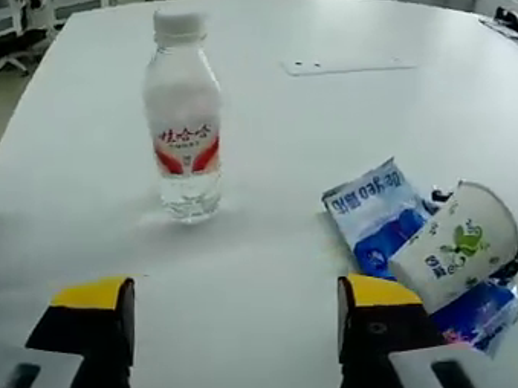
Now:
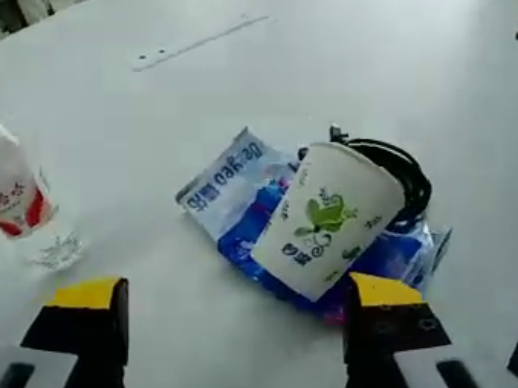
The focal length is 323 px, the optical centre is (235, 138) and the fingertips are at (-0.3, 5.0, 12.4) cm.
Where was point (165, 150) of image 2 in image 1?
[313, 153]
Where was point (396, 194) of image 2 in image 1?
[515, 241]
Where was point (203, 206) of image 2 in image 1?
[345, 211]
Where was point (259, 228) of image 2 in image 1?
[392, 244]
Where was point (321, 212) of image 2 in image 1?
[463, 237]
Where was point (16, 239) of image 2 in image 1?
[173, 177]
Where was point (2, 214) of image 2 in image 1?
[173, 148]
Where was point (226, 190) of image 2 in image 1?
[366, 204]
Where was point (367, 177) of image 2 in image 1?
[502, 222]
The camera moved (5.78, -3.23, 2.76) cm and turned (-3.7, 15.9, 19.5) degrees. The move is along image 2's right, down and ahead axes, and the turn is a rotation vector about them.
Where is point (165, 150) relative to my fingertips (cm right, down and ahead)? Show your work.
In image 1: (313, 153)
Lens distortion: small
With the camera's turn undone = (313, 153) rotated by (3.7, -15.9, -19.5) degrees = (221, 121)
Shift in x = 221 − 165 = 56 px
Pixels from centre = 221 − 235 = -14 px
Depth = (focal length × move right − pixels from centre × move ahead) / shift = (323 × 5.78 − (-14) × 2.76) / 56 = (1866.94 − (-38.64)) / 56 = 1905.58 / 56 = 34.0 cm
Right of the camera = (x − centre x) × depth / focal length = (165 − 235) × 34.0 / 323 = -7.4 cm
Down from the camera = (y − centre y) × depth / focal length = (150 − 138) × 34.0 / 323 = 1.3 cm
From the fingertips = (right, down, depth) − fingertips = (-7.4, 1.3, 34.0) − (-0.3, 5.0, 12.4) = (-7.1, -3.7, 21.6) cm
Between the fingers? no
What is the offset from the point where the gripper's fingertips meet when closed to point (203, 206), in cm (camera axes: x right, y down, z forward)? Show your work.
In image 1: (345, 211)
Lens distortion: too large to triangulate
Estimated depth ≈ 25.8 cm
Right of the camera ≈ -2.5 cm
Down from the camera ≈ 5.6 cm
From the fingertips = (right, down, depth) − fingertips = (-2.5, 5.6, 25.8) − (-0.3, 5.0, 12.4) = (-2.2, 0.6, 13.4) cm
Between the fingers? no
